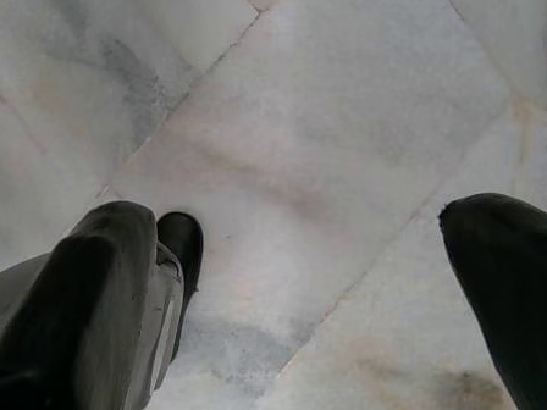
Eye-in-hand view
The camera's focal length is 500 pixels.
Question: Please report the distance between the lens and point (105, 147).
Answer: about 633mm

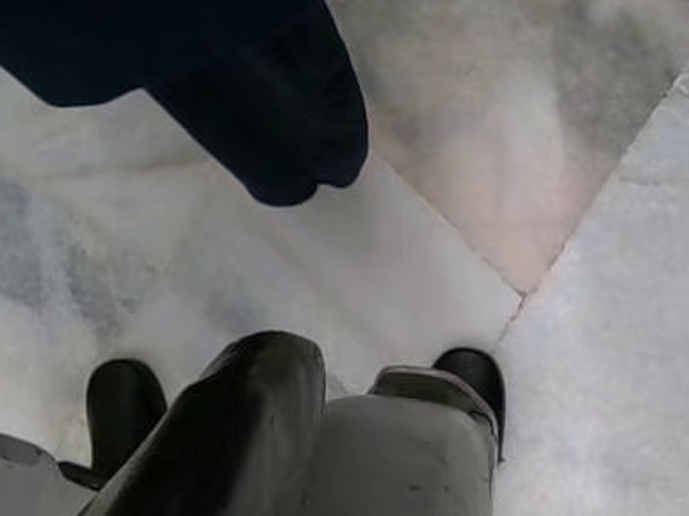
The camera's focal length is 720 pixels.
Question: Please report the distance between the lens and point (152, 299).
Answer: about 682mm

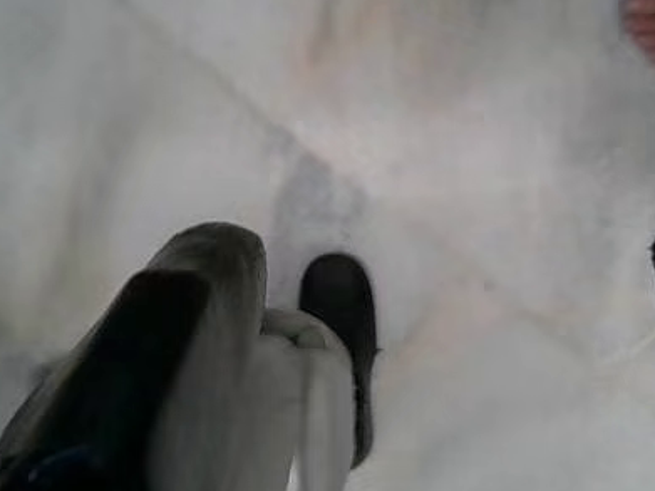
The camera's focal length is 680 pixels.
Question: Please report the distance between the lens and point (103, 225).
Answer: about 678mm

